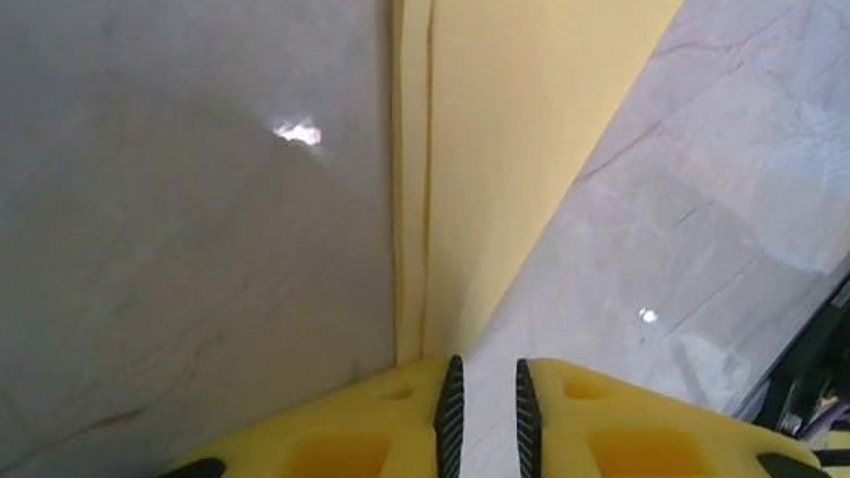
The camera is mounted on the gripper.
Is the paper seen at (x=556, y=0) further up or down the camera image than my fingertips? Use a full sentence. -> The paper seen at (x=556, y=0) is further up in the camera image.
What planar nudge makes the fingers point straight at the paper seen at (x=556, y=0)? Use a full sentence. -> The offset is 0.009 meters to the right and 0.053 meters up.
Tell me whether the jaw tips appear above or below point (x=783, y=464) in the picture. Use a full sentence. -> The jaw tips appear above point (x=783, y=464) in the picture.
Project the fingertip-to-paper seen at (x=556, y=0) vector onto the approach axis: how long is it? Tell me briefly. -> Something like 0.016 meters.
